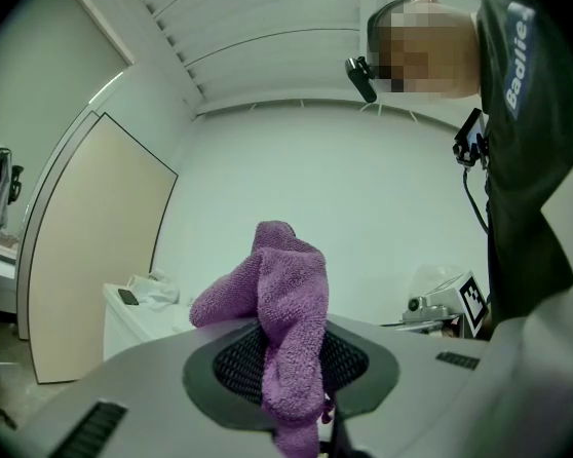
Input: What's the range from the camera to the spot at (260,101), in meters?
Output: I'd estimate 1.388 meters.
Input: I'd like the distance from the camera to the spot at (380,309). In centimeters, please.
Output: Maybe 68.6 centimeters.
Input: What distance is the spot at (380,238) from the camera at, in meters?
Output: Somewhere near 0.821 meters.
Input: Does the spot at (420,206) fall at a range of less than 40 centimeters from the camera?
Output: No
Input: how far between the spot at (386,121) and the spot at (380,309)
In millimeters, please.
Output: Roughly 1545 millimeters in a straight line.
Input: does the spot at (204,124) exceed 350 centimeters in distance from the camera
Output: No
